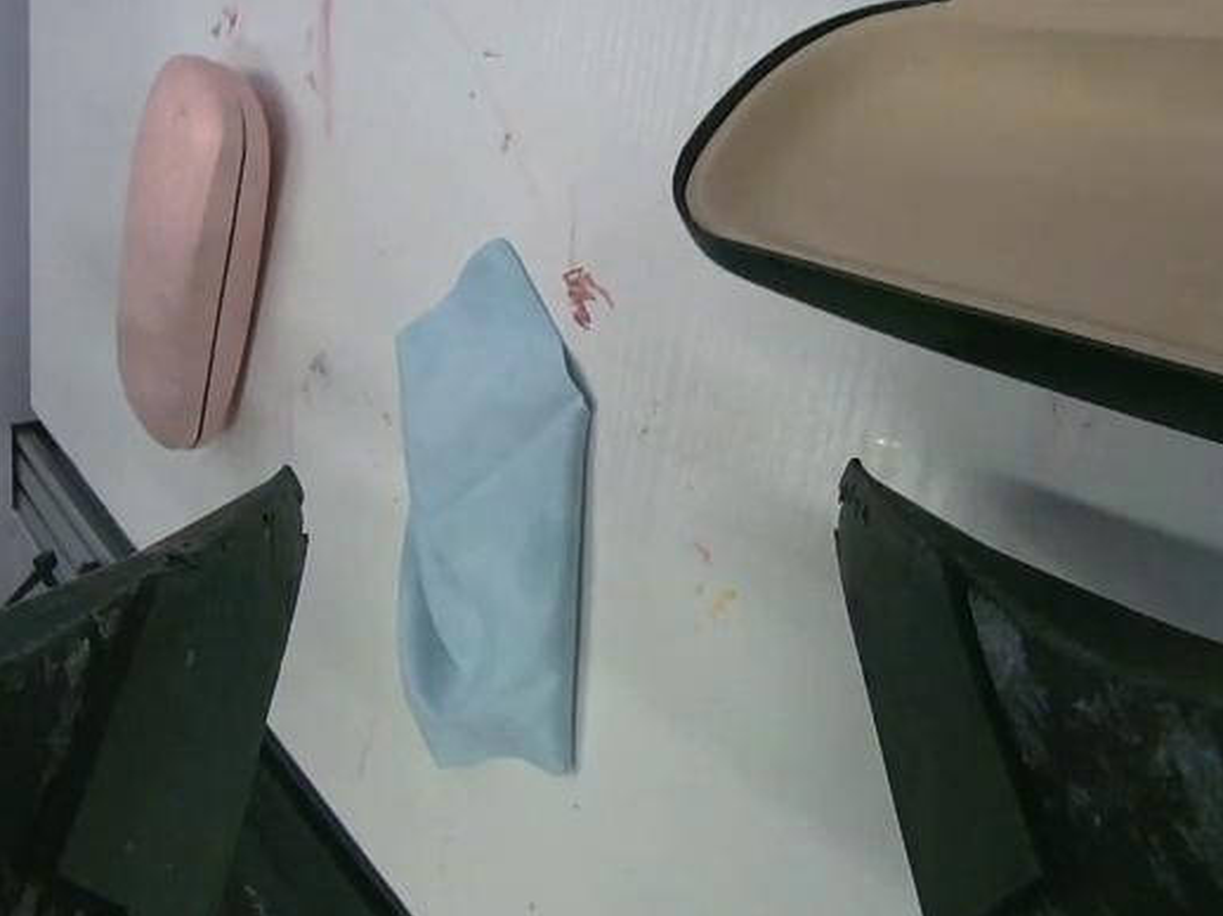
- How far is the pink case at 199,190 to the light blue cloth at 492,402?
- Around 0.149 m
- Can you tell me which is farther away, the light blue cloth or the pink case?
- The pink case
